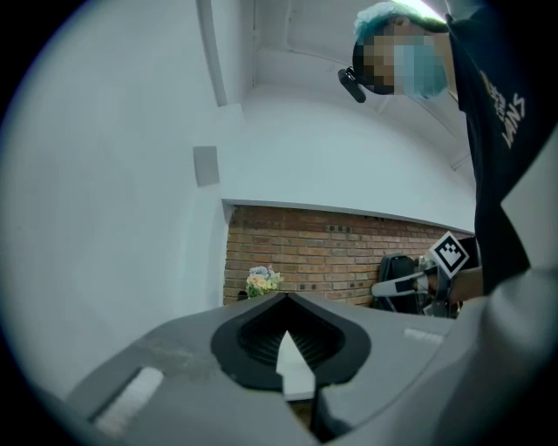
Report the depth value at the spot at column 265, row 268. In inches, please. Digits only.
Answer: 30
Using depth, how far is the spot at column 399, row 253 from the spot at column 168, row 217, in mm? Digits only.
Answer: 1538
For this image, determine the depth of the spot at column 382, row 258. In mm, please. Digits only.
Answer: 875
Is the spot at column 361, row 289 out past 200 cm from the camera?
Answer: Nope
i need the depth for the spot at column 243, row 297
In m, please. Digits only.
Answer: 0.63
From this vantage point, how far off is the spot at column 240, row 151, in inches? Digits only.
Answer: 33
